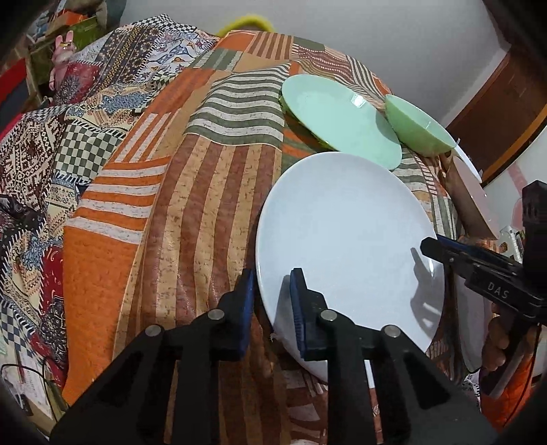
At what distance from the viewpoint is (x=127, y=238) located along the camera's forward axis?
0.136m

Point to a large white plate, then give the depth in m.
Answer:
(345, 240), 0.159 m

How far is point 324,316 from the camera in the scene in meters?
0.077

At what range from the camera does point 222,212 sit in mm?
140

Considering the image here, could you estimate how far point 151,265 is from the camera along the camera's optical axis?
4.21 inches

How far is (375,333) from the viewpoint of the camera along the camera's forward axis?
70 millimetres

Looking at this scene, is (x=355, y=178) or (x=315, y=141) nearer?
(x=355, y=178)

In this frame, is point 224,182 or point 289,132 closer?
point 224,182

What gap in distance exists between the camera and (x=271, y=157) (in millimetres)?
175

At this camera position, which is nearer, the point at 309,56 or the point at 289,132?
the point at 289,132

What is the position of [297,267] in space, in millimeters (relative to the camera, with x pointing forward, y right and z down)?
(131, 15, 29)

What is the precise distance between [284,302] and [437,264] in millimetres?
174

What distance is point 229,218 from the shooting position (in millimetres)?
140

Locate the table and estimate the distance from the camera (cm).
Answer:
(184, 219), 12.2 cm

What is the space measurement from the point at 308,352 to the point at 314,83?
32.4 cm

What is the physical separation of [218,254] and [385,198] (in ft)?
0.528

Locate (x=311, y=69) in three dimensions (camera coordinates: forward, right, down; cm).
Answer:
(37.8, 8.4, -34.1)

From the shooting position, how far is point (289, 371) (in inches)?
3.76

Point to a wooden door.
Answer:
(506,103)

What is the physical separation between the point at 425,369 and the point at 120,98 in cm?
61.1
